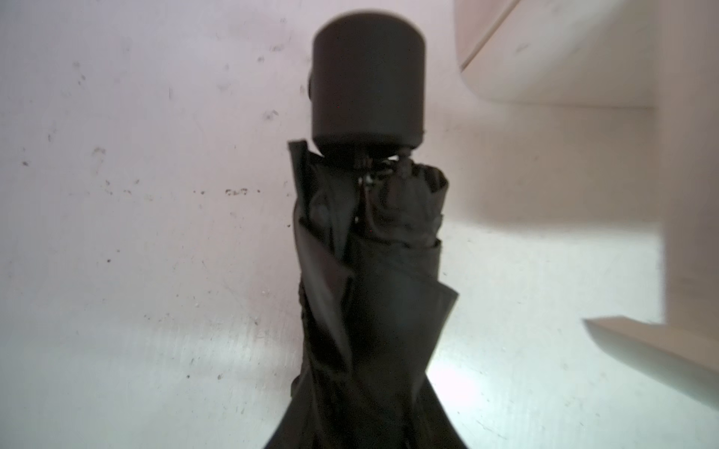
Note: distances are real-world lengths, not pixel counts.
The direct distance between the point at column 134, row 154 and the point at column 239, row 387 works out to 13 centimetres.
Looking through the camera, the point at column 521, row 198 is about 16 centimetres away.
The point at column 108, row 56 and the point at column 463, row 376 sit about 26 centimetres from each other.
The point at column 127, row 34 has a depth from the camera of 14 centimetres.
The depth of the point at column 134, row 154 is 14 centimetres.
Seen from the camera, the point at column 239, row 387 lies at a depth of 14 centimetres.
The distance from the camera to the point at column 108, row 56 is 14 centimetres.
